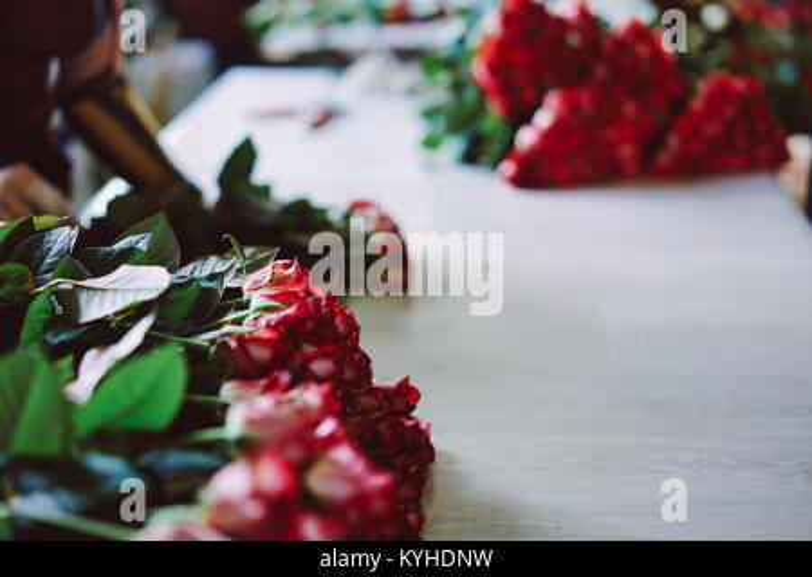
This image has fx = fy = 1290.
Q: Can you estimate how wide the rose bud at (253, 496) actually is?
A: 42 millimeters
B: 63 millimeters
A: A
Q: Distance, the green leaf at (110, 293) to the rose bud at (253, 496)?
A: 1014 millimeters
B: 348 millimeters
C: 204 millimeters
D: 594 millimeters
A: C
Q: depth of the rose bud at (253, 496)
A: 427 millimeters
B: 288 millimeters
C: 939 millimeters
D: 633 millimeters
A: D
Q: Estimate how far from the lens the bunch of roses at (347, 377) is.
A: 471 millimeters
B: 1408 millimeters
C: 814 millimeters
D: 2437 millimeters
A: C
